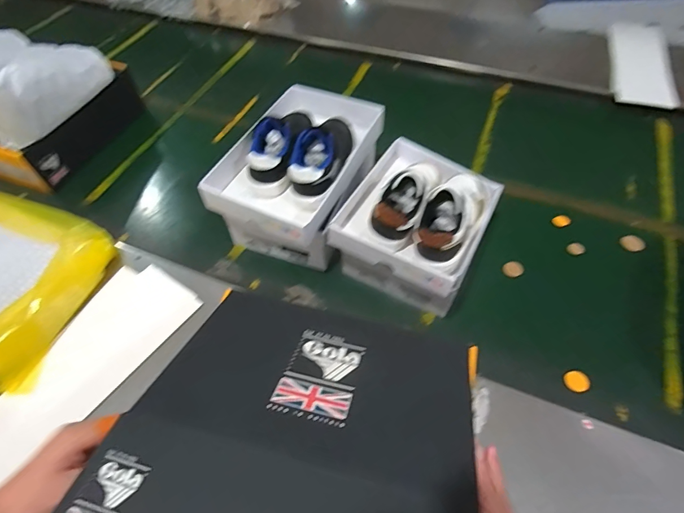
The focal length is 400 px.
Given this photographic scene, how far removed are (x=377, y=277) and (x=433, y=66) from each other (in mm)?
678

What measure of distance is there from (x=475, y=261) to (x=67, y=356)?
648 mm

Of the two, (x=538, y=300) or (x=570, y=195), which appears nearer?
(x=538, y=300)

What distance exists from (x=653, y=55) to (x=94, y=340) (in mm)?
1370

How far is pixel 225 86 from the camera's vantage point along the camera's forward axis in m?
1.033

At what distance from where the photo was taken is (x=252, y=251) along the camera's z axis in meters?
0.720

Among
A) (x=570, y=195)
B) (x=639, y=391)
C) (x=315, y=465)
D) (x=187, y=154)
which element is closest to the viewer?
(x=315, y=465)

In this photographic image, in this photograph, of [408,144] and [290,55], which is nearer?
[408,144]

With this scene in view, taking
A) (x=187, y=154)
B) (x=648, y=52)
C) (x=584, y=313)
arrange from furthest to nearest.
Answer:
1. (x=648, y=52)
2. (x=187, y=154)
3. (x=584, y=313)

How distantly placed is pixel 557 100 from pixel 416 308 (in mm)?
634

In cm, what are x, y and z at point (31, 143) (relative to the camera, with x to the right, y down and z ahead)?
(-61.3, -22.3, 77.0)

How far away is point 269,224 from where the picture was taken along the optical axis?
583 mm

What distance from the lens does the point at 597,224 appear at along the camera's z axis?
0.734 metres

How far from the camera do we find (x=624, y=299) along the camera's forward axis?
2.168 ft

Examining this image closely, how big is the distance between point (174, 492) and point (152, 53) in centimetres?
123.2

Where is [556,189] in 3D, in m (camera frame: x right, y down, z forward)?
(0.417, -0.131, 0.786)

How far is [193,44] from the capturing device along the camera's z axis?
1.187 metres

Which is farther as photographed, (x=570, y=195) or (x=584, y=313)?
(x=570, y=195)

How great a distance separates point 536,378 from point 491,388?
0.093 metres

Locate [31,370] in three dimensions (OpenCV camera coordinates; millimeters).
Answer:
(-449, 165, 568)

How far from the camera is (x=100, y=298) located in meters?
0.629

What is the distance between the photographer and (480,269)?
67.9 cm

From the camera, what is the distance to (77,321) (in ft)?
1.986
